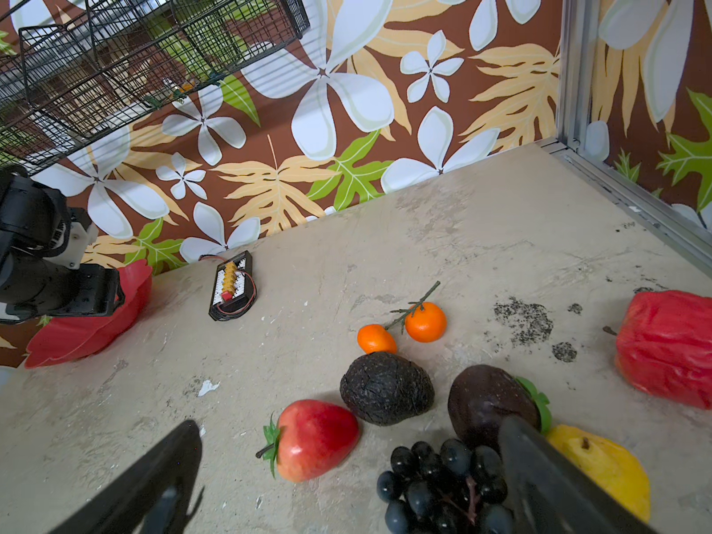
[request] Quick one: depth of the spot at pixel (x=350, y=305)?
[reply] Approximately 16.0 in.
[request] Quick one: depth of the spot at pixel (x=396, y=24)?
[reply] Approximately 18.1 in.
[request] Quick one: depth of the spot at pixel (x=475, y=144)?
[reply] Approximately 22.4 in.
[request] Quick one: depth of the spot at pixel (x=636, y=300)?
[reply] Approximately 9.0 in.
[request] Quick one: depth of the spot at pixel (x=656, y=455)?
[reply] Approximately 8.2 in.
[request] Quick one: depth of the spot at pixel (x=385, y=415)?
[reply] Approximately 10.0 in.
